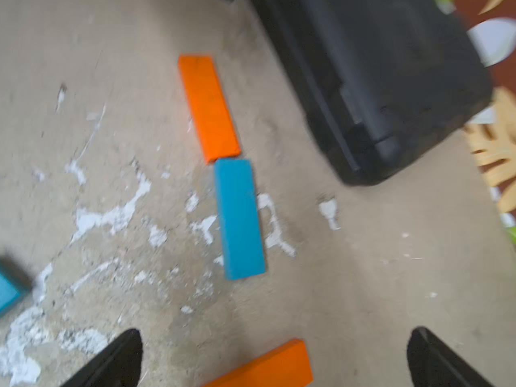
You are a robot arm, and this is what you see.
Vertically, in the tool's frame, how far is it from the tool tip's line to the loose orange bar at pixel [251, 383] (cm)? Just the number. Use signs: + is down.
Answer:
+11.2
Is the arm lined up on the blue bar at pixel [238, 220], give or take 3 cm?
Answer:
No
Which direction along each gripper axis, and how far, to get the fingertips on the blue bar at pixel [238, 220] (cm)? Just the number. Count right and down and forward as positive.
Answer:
[-2.9, +2.8, +11.8]
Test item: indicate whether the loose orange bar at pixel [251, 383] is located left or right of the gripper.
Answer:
left
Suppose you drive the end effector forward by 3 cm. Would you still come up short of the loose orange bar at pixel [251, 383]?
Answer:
Yes
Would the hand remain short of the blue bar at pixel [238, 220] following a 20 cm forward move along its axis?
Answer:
No
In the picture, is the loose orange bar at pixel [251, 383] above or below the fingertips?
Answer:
Below
